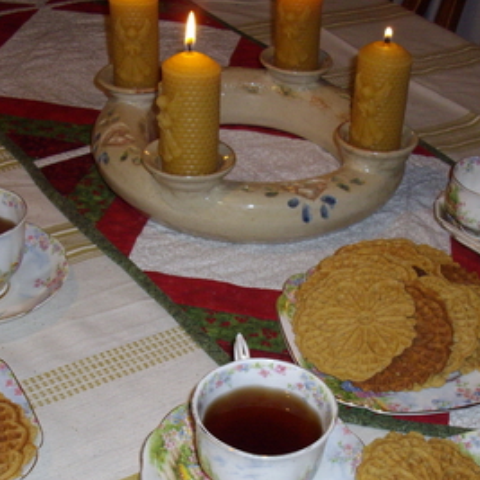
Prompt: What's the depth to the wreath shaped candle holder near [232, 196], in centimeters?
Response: 84.1 cm

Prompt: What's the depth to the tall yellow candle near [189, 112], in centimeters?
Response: 79.1 cm

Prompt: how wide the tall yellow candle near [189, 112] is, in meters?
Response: 0.052 m

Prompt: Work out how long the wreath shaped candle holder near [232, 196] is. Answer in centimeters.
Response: 28.8 cm

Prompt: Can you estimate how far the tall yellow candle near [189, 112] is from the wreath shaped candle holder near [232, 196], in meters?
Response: 0.089 m

